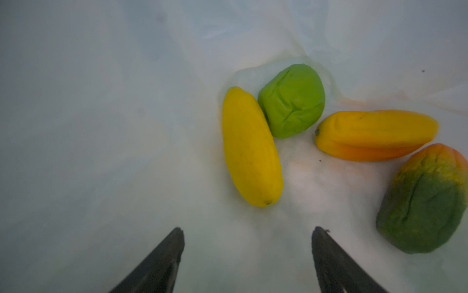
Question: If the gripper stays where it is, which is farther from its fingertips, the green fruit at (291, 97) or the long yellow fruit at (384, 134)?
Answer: the long yellow fruit

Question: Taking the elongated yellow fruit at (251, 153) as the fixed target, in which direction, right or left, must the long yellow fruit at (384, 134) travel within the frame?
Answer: left

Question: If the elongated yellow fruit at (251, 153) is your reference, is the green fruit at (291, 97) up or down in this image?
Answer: up

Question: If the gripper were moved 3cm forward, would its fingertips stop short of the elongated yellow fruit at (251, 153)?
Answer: yes

